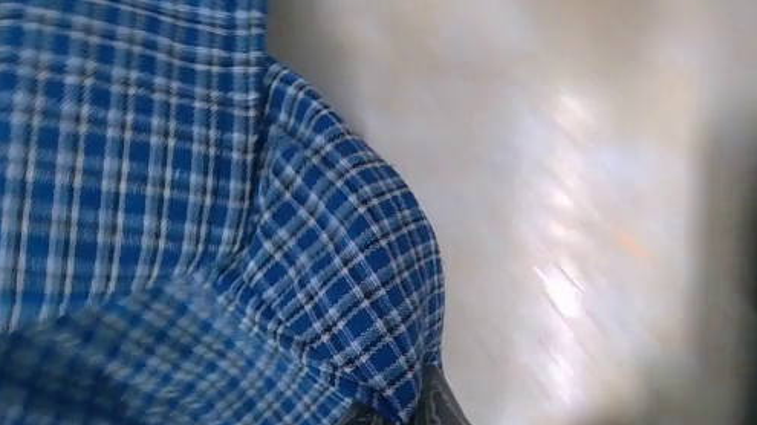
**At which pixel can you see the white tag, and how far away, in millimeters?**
This photo doesn't show any white tag.

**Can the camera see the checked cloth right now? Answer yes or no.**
yes

